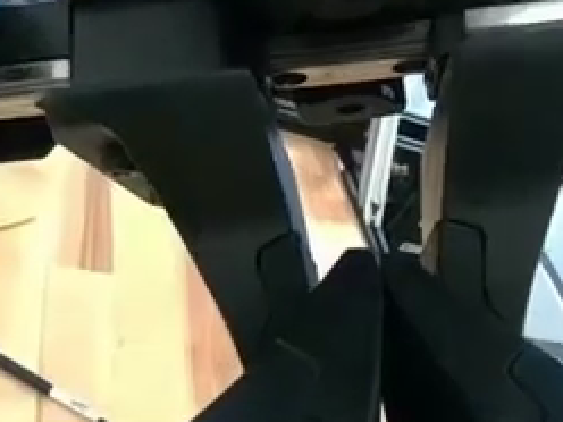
Operator: Estimate the distance between the camera and pixel 509,262. Answer in millimeters.
Robot: ~121 millimeters
Operator: depth of pixel 398,414
Answer in millimeters.
Robot: ~91 millimeters
Operator: Compare pixel 498,5 with pixel 350,318: which one is closer to the camera?
Robot: pixel 350,318
